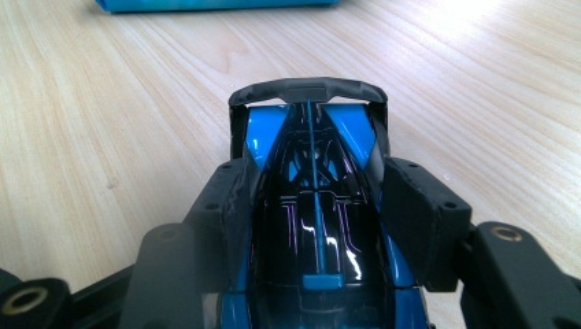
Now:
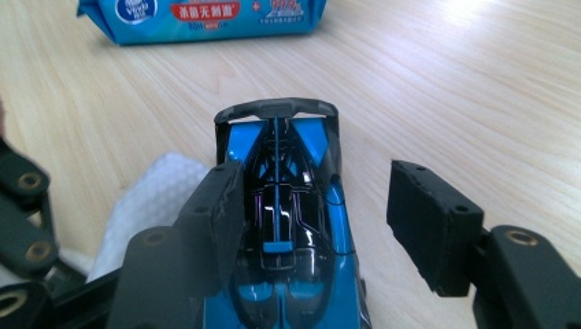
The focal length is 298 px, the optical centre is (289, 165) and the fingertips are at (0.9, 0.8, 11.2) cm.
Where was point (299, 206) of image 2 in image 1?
[346, 222]
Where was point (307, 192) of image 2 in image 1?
[354, 203]
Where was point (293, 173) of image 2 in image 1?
[334, 176]
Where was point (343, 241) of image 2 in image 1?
[403, 271]
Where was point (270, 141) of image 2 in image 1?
[301, 133]
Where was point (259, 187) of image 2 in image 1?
[291, 193]
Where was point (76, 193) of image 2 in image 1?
[52, 193]
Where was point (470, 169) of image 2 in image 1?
[543, 175]
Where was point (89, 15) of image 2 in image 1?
out of view
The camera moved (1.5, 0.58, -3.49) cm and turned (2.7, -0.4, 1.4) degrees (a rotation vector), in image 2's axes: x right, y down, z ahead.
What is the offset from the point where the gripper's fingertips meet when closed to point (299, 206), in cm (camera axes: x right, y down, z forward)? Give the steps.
In image 1: (346, 222)
Lens distortion: small
With the camera's turn undone = (346, 222) rotated by (-2.7, 0.4, -1.4) degrees = (350, 235)
Parallax in x = 350 - 299 = 51 px
Pixels from centre = 350 - 289 = 61 px
Depth = (focal length * move right - pixels from centre * move ahead) / parallax = (298 * 1.5 - 61 * (-3.49)) / 51 = (447 - (-212.89)) / 51 = 659.89 / 51 = 12.9 cm
Right of the camera = (x - centre x) * depth / focal length = (299 - 289) * 12.9 / 298 = 0.4 cm
Down from the camera = (y - centre y) * depth / focal length = (206 - 165) * 12.9 / 298 = 1.8 cm
From the fingertips = (right, down, depth) - fingertips = (0.4, 1.8, 12.9) - (0.9, 0.8, 11.2) = (-0.5, 1.0, 1.7) cm
Is that point where the fingertips would close? maybe
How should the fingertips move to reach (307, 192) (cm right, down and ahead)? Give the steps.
In image 1: (354, 203)
Lens distortion: small
With the camera's turn undone = (354, 203) rotated by (-2.7, 0.4, -1.4) degrees = (358, 216)
Parallax in x = 358 - 307 = 51 px
Pixels from centre = 358 - 289 = 69 px
Depth = (focal length * move right - pixels from centre * move ahead) / parallax = (298 * 1.5 - 69 * (-3.49)) / 51 = (447 - (-240.81)) / 51 = 687.81 / 51 = 13.5 cm
Right of the camera = (x - centre x) * depth / focal length = (307 - 289) * 13.5 / 298 = 0.8 cm
Down from the camera = (y - centre y) * depth / focal length = (192 - 165) * 13.5 / 298 = 1.2 cm
From the fingertips = (right, down, depth) - fingertips = (0.8, 1.2, 13.5) - (0.9, 0.8, 11.2) = (-0.1, 0.4, 2.3) cm
Is that point where the fingertips would close? no
